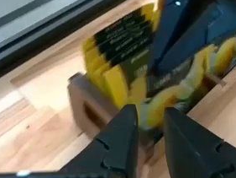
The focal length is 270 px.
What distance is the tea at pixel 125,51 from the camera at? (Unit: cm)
Roughly 17.0 centimetres.
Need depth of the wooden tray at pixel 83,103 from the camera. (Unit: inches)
Roughly 7.1 inches.
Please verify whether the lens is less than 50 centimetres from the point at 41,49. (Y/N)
Y.
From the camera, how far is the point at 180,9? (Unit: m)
Roughly 0.120 metres.
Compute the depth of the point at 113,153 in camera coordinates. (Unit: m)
Roughly 0.069 metres.
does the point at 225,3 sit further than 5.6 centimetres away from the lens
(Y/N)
Y.
